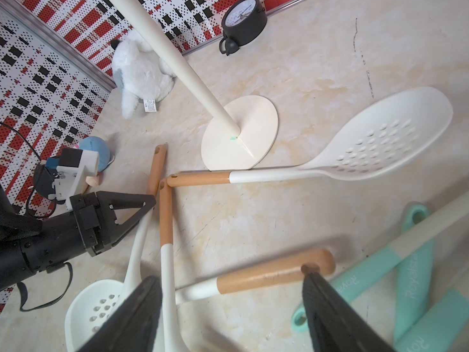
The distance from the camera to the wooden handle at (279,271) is 21.7 cm.
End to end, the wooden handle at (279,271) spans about 12.6 cm.
